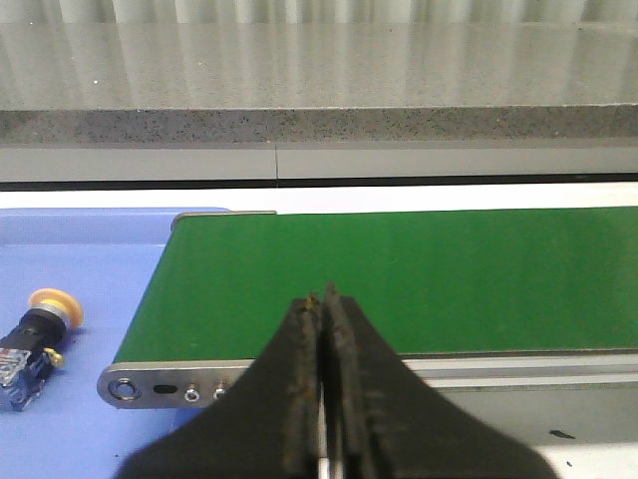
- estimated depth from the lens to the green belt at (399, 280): 0.305 m
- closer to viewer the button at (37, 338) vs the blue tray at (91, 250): the button
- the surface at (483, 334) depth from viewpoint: 0.263 m
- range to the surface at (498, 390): 0.263 m
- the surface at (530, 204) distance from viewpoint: 0.531 m
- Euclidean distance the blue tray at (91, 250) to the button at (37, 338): 0.144 m
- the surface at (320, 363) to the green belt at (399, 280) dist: 0.202 m
